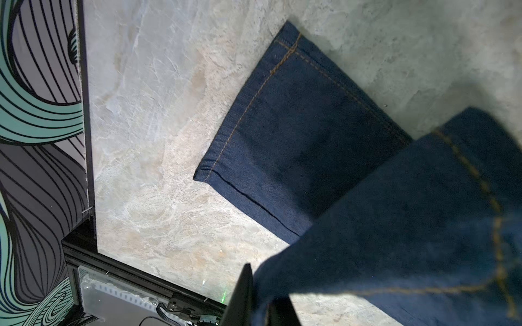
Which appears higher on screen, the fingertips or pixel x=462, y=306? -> the fingertips
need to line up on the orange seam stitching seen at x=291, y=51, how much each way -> 1.1 in to the right, then 3.9 in up
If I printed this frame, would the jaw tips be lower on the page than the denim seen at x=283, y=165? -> yes
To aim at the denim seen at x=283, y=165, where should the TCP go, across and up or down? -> 1.1 in to the right, then 0.3 in up
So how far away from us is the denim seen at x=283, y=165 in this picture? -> roughly 7.3 in
